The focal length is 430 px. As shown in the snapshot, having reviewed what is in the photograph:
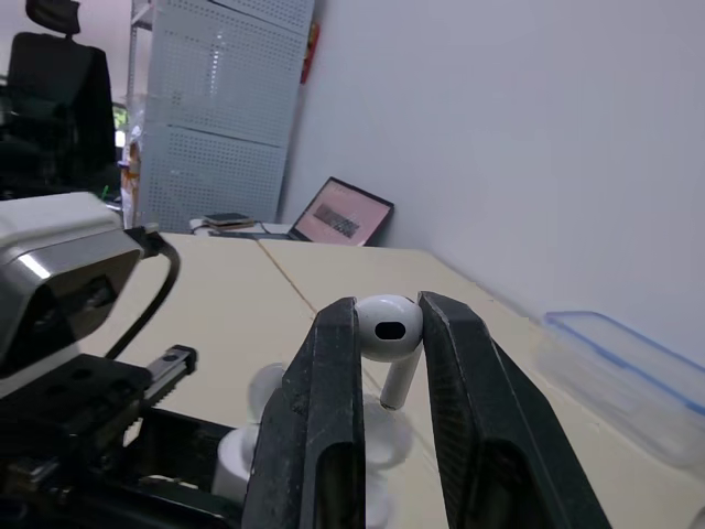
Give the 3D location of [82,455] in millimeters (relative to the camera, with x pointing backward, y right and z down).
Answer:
(-121, -77, 54)

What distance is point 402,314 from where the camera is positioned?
0.095 meters

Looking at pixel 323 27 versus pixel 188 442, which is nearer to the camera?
pixel 188 442

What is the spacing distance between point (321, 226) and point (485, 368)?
1110mm

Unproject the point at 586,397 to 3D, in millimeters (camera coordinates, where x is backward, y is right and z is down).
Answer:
(-501, 272, 154)

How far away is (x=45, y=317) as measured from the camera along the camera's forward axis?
0.383ft

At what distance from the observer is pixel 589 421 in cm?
47.2

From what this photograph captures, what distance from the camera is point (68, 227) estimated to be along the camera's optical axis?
0.390ft

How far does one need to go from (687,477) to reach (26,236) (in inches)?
22.04

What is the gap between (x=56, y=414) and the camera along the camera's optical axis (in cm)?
12.3

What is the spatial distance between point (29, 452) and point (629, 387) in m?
0.520

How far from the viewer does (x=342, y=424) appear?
61mm

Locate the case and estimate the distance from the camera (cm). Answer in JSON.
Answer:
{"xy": [232, 454], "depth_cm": 12.3}

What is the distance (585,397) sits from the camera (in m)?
0.501

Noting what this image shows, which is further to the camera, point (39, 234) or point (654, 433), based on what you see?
point (654, 433)

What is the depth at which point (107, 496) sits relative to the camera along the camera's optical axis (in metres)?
0.121

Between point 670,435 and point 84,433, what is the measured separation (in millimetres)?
514

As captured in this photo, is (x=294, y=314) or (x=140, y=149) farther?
(x=140, y=149)
